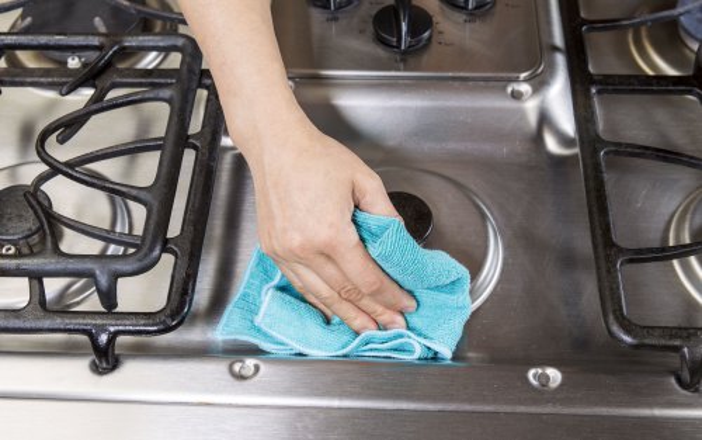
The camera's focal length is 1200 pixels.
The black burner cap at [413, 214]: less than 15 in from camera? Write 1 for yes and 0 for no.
0
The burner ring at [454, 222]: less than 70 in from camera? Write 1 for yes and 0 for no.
1
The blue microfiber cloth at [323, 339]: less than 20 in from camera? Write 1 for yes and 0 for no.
0
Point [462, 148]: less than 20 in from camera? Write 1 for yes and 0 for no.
0
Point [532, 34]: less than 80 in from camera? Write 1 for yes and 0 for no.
1
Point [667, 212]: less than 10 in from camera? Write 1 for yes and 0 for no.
0
